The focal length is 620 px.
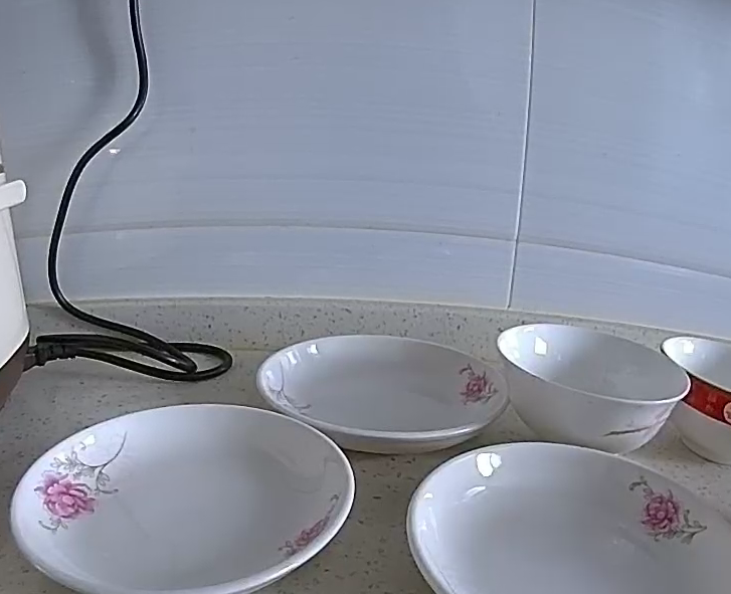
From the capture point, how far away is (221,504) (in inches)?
10.19

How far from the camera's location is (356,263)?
44.1 centimetres

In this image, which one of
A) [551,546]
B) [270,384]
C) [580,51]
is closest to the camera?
[551,546]

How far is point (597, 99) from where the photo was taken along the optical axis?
40.7 cm

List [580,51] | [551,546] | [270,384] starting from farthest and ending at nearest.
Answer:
1. [580,51]
2. [270,384]
3. [551,546]

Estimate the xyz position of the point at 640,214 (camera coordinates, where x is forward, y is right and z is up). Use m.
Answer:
(0.429, 0.203, 0.071)

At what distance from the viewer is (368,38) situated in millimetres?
399

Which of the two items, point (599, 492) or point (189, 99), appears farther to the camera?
point (189, 99)

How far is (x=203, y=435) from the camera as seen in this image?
0.29m

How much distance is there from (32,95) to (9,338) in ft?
0.67

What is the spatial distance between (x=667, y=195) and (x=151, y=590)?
0.43 m

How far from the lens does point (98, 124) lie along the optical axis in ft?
1.34

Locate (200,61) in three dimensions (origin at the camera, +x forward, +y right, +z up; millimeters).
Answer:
(401, -110, 171)

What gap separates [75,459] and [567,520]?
225 millimetres

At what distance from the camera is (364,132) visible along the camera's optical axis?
41.7 cm

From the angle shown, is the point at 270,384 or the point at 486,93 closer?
the point at 270,384

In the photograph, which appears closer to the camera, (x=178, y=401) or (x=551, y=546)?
(x=551, y=546)

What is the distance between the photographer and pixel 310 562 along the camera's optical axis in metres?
0.23

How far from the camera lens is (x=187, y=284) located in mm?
440

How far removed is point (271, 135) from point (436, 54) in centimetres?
12.5

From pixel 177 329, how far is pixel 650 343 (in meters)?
0.36

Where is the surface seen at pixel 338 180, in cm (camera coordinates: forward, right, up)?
(42.5, -1.8, 8.2)

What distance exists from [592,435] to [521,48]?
0.27m
